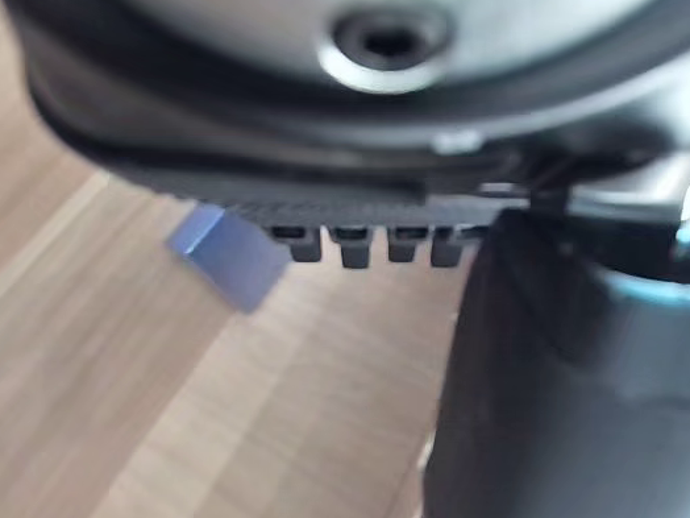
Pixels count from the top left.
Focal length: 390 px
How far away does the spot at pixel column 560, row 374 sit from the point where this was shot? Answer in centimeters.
Looks like 5.8 cm.

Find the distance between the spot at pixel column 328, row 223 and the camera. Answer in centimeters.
Its depth is about 9.0 cm.

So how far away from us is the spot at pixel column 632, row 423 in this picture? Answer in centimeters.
The camera is 5.7 cm from the spot at pixel column 632, row 423.

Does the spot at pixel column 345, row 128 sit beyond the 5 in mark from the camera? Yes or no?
no

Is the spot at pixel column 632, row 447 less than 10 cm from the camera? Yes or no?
yes

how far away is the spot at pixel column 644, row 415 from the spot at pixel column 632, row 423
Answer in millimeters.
Roughly 2 mm in a straight line.

